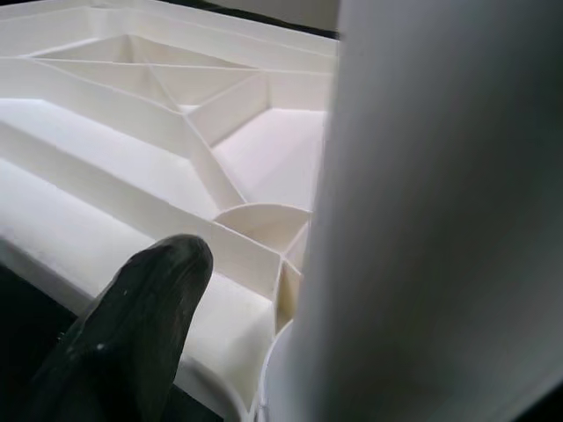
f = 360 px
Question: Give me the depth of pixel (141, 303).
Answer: It's about 64 mm away.

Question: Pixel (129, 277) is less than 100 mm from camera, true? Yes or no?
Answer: yes

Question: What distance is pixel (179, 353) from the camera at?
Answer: About 77 mm.

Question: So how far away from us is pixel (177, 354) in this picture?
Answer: 76 mm, roughly.

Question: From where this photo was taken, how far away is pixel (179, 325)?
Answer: It's roughly 76 mm from the lens.

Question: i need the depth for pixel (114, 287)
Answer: The camera is 67 mm from pixel (114, 287).

